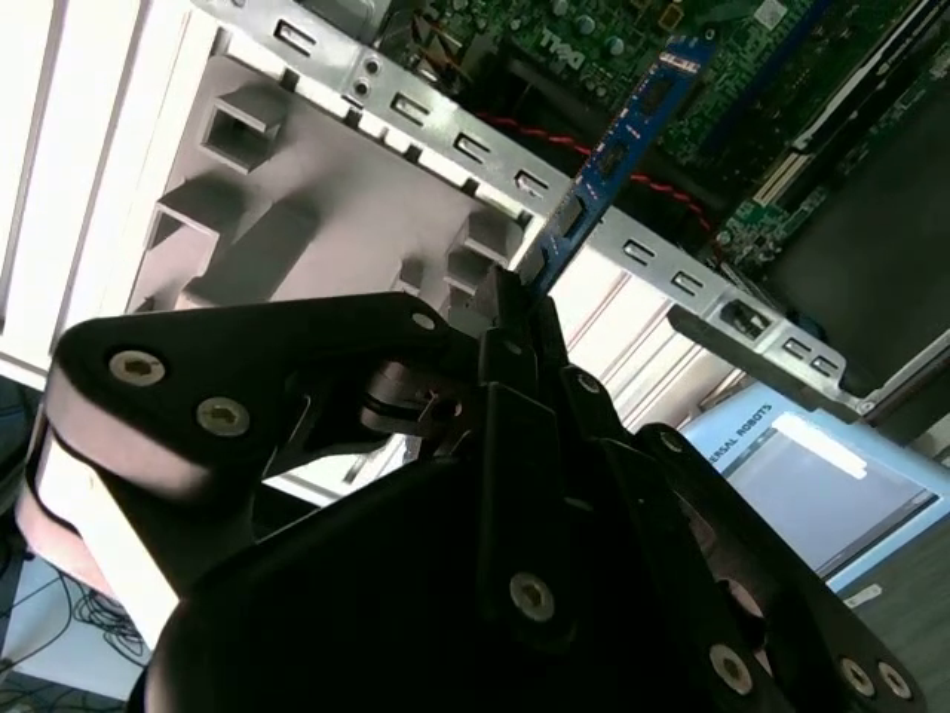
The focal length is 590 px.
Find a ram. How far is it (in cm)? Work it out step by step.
Location: (624, 141)
Opposite edges: (530, 283), (697, 37)
Size in pixels = sqrt((697 - 530)^2 + (283 - 37)^2) = 297 px
Physical size: about 6.9 cm
Depth = focal length * physical size / size in pixels = 590 * 6.9 / 297 = 13.7 cm
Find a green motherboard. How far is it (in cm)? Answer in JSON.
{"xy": [594, 45], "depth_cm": 30.5}
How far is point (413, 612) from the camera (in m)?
0.065
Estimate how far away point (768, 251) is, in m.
0.362
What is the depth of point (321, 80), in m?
0.174
